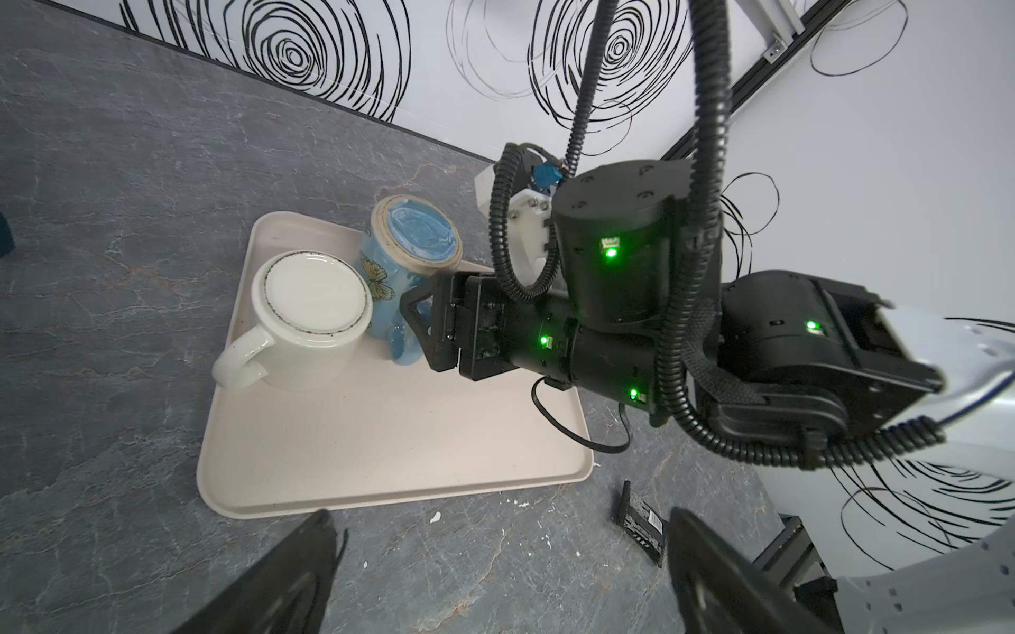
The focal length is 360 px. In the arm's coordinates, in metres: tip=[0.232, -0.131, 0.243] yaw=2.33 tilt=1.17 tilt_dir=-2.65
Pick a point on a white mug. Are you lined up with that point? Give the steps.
White mug: at (307, 307)
Going straight down, the gripper lands at: (324, 573)
Gap right in the picture ≈ -0.067 m
Gap up in the picture ≈ 0.148 m
Picture right, in the arm's axes = (cos(yaw), sin(yaw)) = (cos(2.33), sin(2.33)) = (-0.688, 0.725)
Picture up, in the arm's axes = (-sin(yaw), cos(yaw)) = (-0.725, -0.688)
Move = gap right × picture right + gap up × picture up = -0.067 × (-0.688, 0.725) + 0.148 × (-0.725, -0.688) = (-0.061, -0.150) m
Target = tip + move = (0.232, -0.131) + (-0.061, -0.150) = (0.171, -0.281) m
Distance to move = √((-0.061)² + (-0.150)²) = 0.162 m
Lined up (within 0.02 m)? 0.162 ≥ 0.02, so no
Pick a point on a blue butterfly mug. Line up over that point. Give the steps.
Blue butterfly mug: at (408, 242)
Going straight down, the gripper lands at: (324, 573)
Gap right in the picture ≈ -0.013 m (measured in the arm's xy plane; from this camera angle, the point appears right of the landing spot)
Gap up in the picture ≈ 0.212 m
Picture right, in the arm's axes = (cos(yaw), sin(yaw)) = (cos(2.33), sin(2.33)) = (-0.688, 0.725)
Picture up, in the arm's axes = (-sin(yaw), cos(yaw)) = (-0.725, -0.688)
Move = gap right × picture right + gap up × picture up = -0.013 × (-0.688, 0.725) + 0.212 × (-0.725, -0.688) = (-0.145, -0.155) m
Target = tip + move = (0.232, -0.131) + (-0.145, -0.155) = (0.087, -0.286) m
Distance to move = √((-0.145)² + (-0.155)²) = 0.212 m
Lined up to begin with (within 0.02 m)? 0.212 ≥ 0.02, so no
